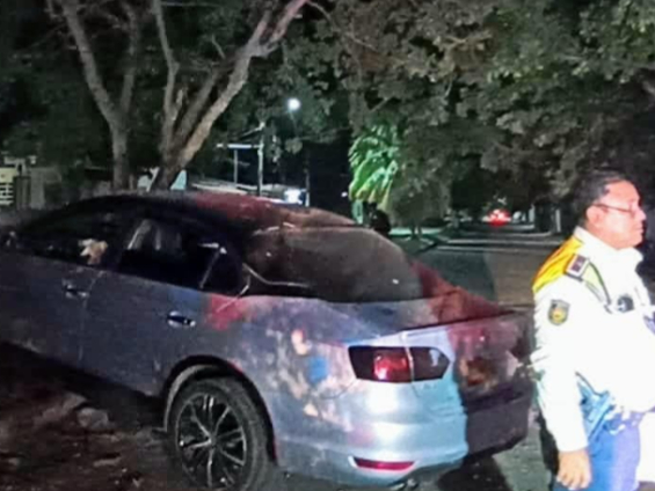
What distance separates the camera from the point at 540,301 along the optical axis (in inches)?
190

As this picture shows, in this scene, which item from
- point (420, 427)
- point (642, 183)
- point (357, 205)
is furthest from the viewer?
point (357, 205)

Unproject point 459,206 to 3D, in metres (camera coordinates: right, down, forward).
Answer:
(6.80, -2.01, 70.86)

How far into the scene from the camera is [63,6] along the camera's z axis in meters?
13.3

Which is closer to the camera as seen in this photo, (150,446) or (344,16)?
(150,446)

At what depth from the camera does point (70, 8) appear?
13226 mm

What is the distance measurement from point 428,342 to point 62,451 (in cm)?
278

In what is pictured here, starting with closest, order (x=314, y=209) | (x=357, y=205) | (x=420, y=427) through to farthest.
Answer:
(x=420, y=427)
(x=314, y=209)
(x=357, y=205)

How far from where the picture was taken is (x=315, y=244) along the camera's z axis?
716 centimetres

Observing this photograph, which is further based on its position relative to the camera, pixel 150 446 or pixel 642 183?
pixel 642 183

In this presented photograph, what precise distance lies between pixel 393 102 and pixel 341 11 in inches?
138

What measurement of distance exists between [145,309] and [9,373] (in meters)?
1.86

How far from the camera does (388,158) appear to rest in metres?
29.4

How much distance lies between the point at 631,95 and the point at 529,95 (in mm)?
3913

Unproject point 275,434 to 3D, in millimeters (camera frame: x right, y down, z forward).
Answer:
(-256, 926, 6550)

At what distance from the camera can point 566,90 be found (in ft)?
78.7

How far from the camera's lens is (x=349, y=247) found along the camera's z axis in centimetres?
729

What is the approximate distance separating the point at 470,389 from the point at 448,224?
5824cm

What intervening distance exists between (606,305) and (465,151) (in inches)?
849

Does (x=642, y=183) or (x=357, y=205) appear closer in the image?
(x=642, y=183)

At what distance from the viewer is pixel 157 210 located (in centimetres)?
769

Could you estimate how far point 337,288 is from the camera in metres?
6.79

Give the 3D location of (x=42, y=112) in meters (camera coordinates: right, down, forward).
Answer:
(-3.42, -1.60, 15.89)
